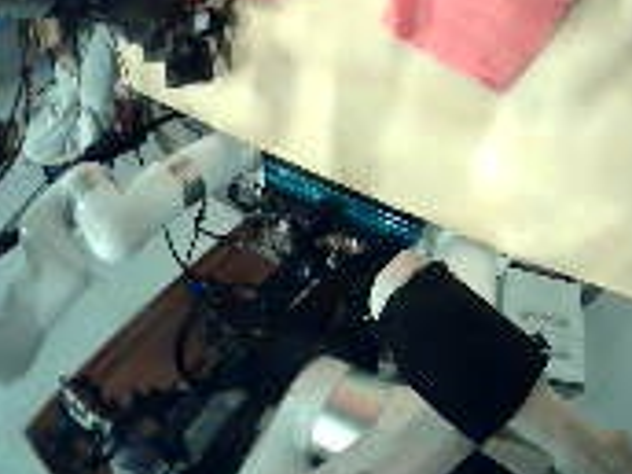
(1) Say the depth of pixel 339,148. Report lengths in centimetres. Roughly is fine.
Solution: roughly 34 centimetres
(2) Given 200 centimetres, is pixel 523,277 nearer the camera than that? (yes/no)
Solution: yes
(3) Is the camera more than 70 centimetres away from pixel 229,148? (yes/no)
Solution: no
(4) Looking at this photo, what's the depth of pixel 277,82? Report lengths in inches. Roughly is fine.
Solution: roughly 13 inches
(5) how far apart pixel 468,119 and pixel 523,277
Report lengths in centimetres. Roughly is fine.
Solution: roughly 112 centimetres
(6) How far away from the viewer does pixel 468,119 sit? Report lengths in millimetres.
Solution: roughly 227 millimetres
